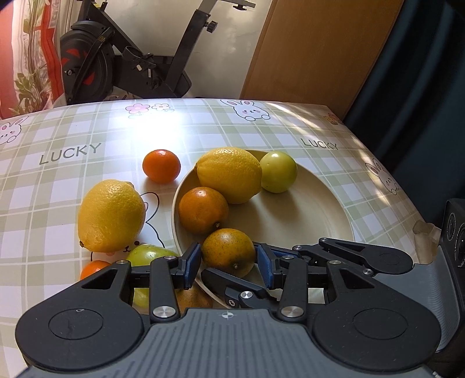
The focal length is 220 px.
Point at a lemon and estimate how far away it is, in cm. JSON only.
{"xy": [231, 171], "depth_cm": 19.5}
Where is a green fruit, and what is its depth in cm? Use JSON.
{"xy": [278, 166], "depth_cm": 22.3}
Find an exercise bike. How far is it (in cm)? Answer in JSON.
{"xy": [91, 64], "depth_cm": 72.5}
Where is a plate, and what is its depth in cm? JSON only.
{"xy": [307, 213], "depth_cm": 24.2}
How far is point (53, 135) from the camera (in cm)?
22.9
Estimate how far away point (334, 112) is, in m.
0.539
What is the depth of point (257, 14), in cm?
79.2
